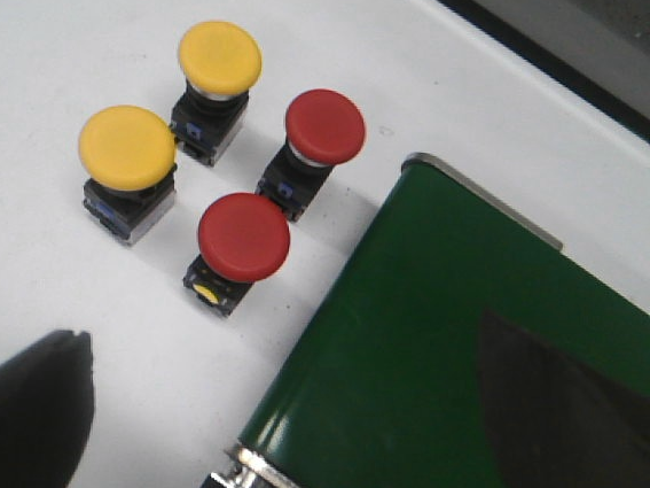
> Which side should I shove the yellow button located at <126, 142> from, right or left, so it slides out of the frame across the more distant side edge?
Left.
> Tracing a straight line with your finger from the yellow button located at <126, 142> toward the red button located at <243, 237>, do you move right or left?
Right.
